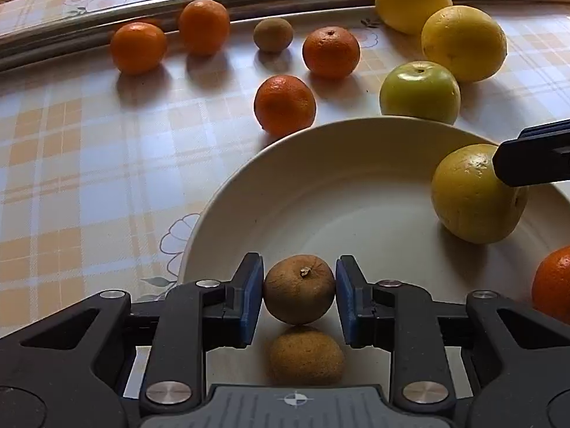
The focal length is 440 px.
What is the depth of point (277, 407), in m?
0.058
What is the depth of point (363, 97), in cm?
28.1
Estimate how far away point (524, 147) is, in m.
0.149
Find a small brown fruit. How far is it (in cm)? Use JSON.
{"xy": [299, 283], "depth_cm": 14.1}
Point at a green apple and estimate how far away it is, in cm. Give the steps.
Position in the image: (416, 88)
Edge pixels: (382, 84), (460, 95)
Size in the image = sqrt((460 - 382)**2 + (95 - 84)**2) = 79 px
Real size ~ 4.5 cm
Depth = focal length * real size / size in the image = 440 * 4.5 / 79 = 25.1 cm
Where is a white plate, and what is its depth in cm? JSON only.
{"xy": [348, 186], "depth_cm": 22.0}
